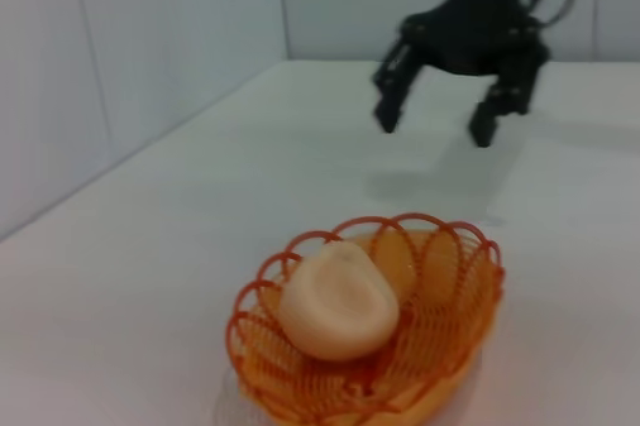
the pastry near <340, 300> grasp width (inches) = 2.4
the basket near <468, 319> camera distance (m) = 0.407
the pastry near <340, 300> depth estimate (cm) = 39.8
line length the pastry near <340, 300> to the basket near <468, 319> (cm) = 6.9
